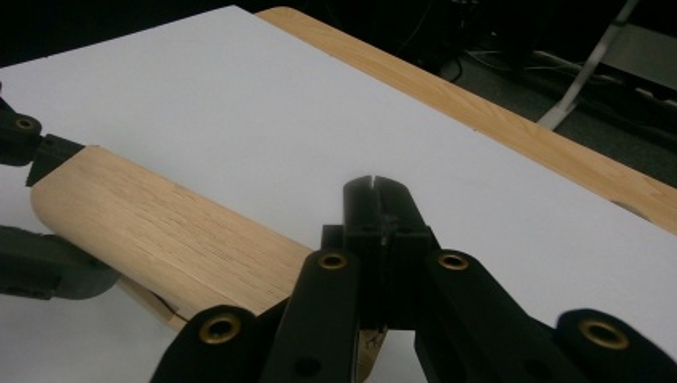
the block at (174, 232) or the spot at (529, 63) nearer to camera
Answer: The block at (174, 232) is the nearer one.
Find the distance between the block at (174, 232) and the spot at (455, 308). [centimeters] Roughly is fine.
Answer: About 8 cm, straight-line.
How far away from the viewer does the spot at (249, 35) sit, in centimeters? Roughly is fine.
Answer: It's about 45 cm away.
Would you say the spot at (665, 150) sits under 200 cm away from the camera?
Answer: yes
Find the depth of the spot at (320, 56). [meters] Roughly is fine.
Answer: 0.43 m from the camera.
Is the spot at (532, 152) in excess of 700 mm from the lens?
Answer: no
